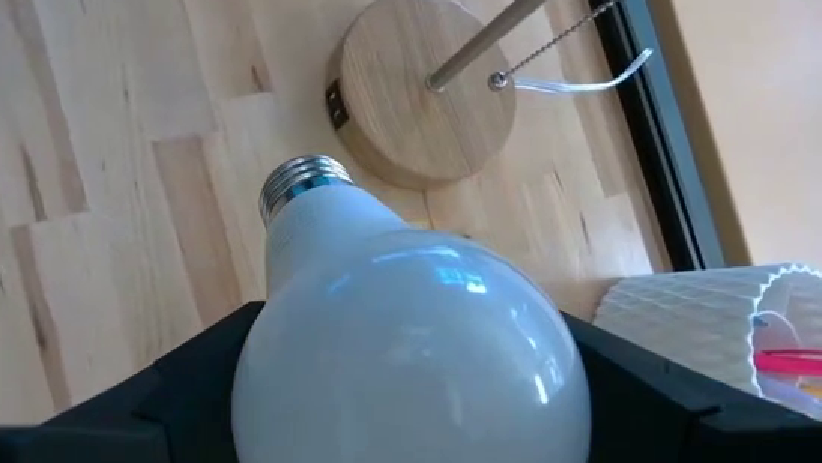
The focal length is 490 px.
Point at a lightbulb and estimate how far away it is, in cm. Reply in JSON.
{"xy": [409, 364], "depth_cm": 6.3}
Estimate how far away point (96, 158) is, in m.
0.295
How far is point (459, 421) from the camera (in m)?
0.063
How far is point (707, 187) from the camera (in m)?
0.524
